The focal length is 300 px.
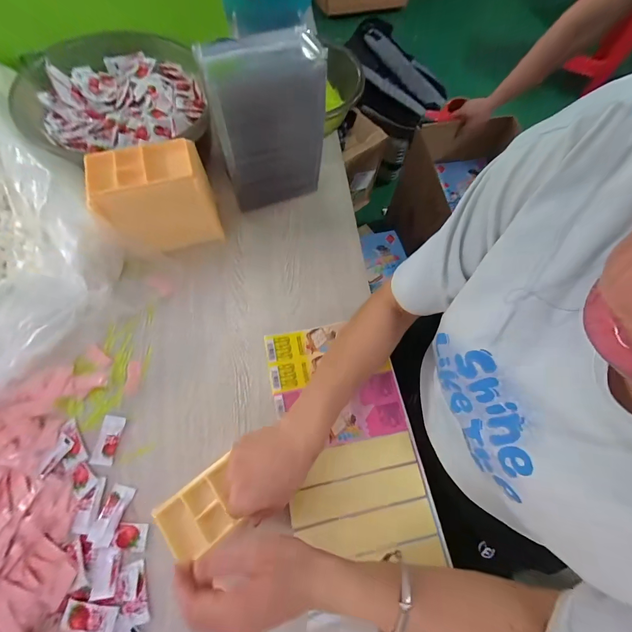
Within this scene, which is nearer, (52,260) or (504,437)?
(504,437)

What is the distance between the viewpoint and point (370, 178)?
1.241 metres

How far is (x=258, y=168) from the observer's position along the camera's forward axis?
17.11 inches

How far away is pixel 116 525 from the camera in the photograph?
0.356m

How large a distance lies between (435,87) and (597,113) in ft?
4.508

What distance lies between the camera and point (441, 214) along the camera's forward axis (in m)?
1.384

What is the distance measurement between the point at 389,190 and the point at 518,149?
1.215m

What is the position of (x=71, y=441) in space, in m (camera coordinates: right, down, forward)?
(-0.311, 0.160, 0.384)

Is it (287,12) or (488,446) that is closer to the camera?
(488,446)

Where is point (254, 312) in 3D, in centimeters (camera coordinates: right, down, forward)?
(-9.5, -0.6, 46.5)

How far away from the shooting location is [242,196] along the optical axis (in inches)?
18.91

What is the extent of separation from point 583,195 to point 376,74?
1.325 meters

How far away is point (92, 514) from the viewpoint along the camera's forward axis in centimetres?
35.9

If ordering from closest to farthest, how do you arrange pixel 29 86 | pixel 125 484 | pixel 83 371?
pixel 125 484 → pixel 83 371 → pixel 29 86

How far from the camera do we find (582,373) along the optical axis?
213 mm

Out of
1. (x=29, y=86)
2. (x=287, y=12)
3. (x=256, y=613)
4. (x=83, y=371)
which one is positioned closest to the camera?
(x=256, y=613)

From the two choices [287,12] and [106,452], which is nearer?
[106,452]

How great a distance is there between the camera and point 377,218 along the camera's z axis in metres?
1.403

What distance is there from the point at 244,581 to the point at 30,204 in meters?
0.510

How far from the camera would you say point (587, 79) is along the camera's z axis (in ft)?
5.828

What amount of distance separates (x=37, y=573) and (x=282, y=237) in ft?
1.699

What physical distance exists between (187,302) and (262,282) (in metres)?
0.116

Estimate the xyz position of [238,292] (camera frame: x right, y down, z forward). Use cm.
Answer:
(-12.1, -3.6, 47.0)
